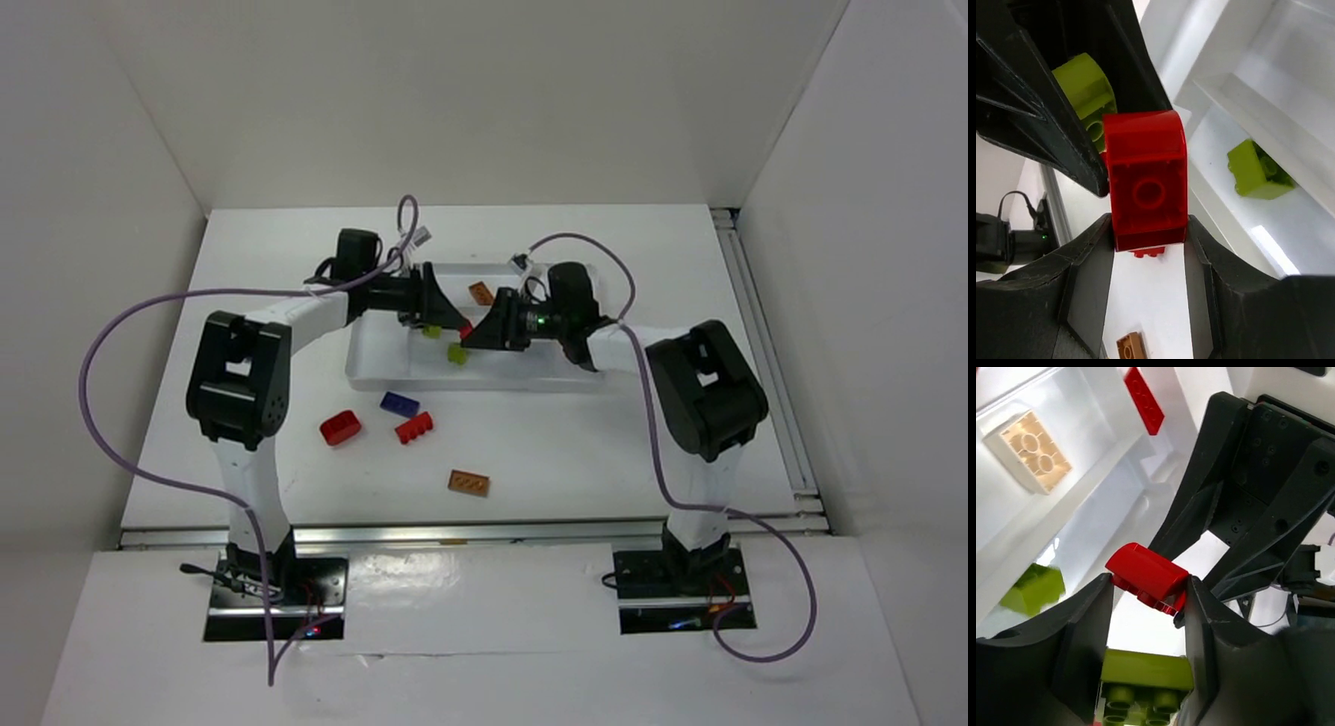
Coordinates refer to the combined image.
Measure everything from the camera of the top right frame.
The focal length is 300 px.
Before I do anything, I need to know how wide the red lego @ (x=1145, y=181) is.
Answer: 3.1 cm wide.
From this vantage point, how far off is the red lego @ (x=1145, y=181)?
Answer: Close to 11.9 cm.
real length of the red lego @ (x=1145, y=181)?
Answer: It's 5.7 cm long.
